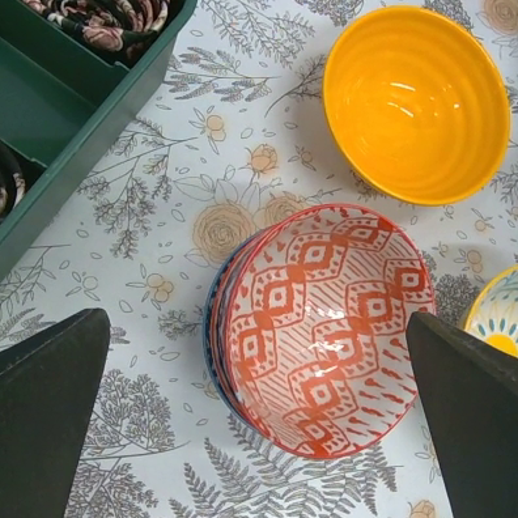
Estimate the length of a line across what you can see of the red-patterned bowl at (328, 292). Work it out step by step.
Real size ≈ 11.5 cm
Edge pixels: (298, 455), (350, 205)
Size in pixels = sqrt((350 - 298)^2 + (455 - 205)^2) = 255 px
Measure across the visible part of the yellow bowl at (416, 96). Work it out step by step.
Real size ≈ 12.5 cm
Edge pixels: (358, 18), (474, 191)
Size in pixels = sqrt((474 - 358)^2 + (191 - 18)^2) = 208 px
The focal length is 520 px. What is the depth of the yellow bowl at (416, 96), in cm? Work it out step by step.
Depth = focal length * real size / size in pixels = 520 * 12.5 / 208 = 31.2 cm
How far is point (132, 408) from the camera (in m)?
0.293
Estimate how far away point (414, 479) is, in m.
0.330
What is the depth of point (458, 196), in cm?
30.7
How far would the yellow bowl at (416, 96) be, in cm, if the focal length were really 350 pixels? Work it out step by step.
Depth = focal length * real size / size in pixels = 350 * 12.5 / 208 = 21.0 cm
